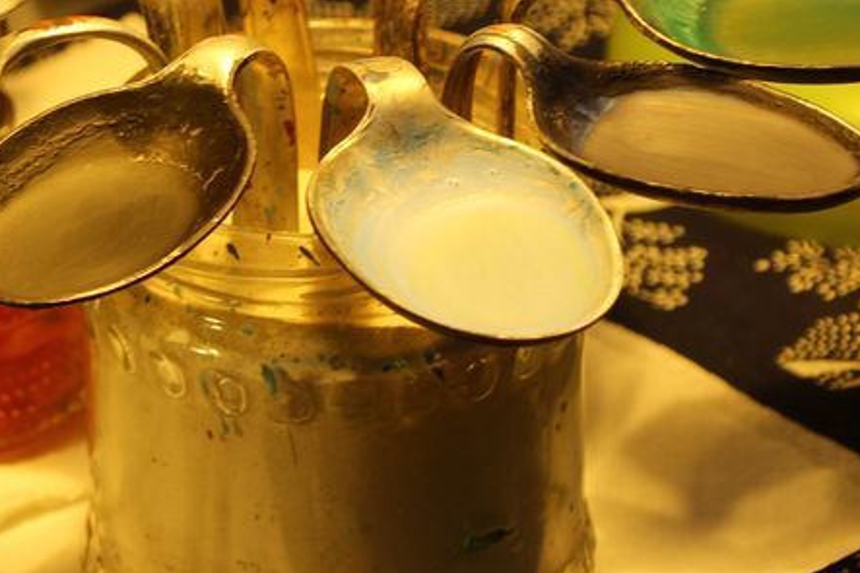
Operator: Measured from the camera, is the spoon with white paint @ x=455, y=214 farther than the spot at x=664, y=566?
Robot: Nope.
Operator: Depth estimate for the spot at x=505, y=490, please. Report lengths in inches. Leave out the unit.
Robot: 28.6
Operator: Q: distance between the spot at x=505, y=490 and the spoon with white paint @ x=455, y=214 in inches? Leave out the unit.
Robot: 3.2
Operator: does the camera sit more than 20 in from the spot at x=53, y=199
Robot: Yep.
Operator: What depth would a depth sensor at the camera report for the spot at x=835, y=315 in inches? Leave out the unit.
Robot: 33.6
